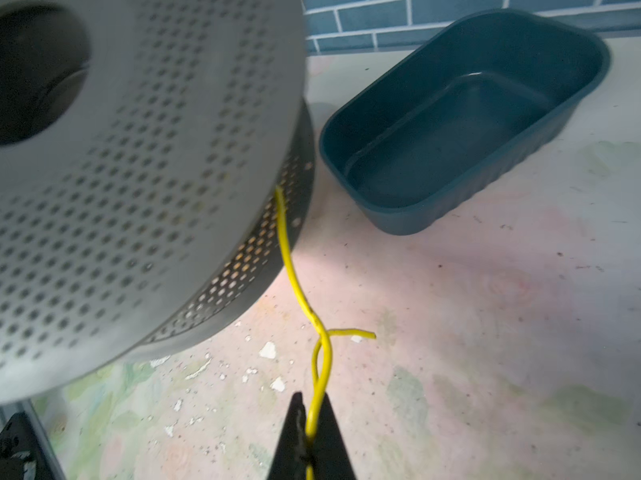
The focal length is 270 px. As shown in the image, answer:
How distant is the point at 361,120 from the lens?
344mm

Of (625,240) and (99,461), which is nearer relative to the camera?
(625,240)

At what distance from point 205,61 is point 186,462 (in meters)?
0.347

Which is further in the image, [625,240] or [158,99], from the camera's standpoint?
[625,240]

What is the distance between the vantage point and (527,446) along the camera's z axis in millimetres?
198

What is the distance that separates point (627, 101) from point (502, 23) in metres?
0.141

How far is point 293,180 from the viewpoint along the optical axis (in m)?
0.138

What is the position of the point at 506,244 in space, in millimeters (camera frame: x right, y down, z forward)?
(174, 4, 265)

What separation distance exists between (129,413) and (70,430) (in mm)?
105

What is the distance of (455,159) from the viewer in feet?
1.049

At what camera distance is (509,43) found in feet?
1.033

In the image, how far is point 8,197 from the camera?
0.242 ft

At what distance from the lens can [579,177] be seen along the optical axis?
270 millimetres

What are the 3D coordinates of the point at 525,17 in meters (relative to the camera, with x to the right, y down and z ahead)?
(0.205, -0.209, 0.292)

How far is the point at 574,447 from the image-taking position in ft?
0.628

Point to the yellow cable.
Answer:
[293, 266]

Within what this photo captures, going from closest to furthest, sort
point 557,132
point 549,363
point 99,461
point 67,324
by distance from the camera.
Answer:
point 67,324 → point 549,363 → point 557,132 → point 99,461

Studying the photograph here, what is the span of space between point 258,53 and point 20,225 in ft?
0.272
